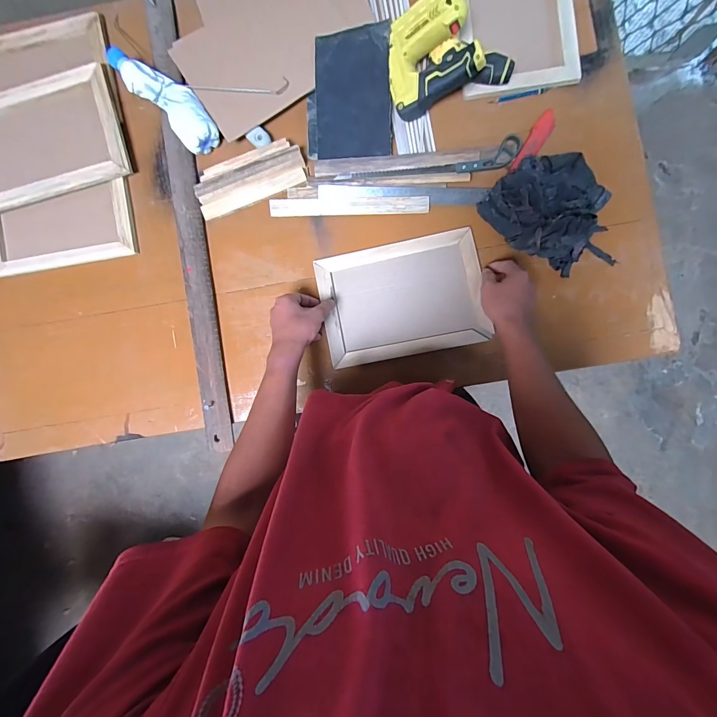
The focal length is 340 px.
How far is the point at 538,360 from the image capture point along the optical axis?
1.561 feet

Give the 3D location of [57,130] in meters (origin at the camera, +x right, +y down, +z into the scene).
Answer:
(-0.569, -0.432, 0.650)

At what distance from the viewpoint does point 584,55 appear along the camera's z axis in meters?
0.618

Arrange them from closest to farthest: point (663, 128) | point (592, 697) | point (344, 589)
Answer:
point (592, 697) < point (344, 589) < point (663, 128)

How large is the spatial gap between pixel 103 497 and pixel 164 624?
1.641 meters

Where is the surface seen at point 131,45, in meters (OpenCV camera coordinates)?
(-0.424, -0.585, 0.642)

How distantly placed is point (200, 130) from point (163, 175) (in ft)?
0.392

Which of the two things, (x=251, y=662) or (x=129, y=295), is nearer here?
(x=251, y=662)

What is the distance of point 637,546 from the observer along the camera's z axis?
0.769 ft

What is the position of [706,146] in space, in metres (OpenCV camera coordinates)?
(1.321, -0.805, 1.305)

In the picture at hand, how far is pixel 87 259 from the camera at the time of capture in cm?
65.7

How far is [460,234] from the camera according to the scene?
62.8cm

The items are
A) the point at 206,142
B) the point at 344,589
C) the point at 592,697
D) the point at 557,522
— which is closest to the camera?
the point at 592,697

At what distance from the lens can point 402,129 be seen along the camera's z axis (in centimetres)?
62.7

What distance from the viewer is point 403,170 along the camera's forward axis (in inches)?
24.19

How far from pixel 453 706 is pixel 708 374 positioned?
1.797m

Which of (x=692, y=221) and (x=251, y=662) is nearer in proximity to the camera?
(x=251, y=662)

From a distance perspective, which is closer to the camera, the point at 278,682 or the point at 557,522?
the point at 278,682

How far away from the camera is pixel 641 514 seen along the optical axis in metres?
0.290

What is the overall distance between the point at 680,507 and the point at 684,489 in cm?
7.1

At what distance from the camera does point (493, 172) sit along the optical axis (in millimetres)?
618

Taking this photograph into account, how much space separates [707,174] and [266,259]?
173.6 centimetres

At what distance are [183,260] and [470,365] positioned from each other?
1.874ft
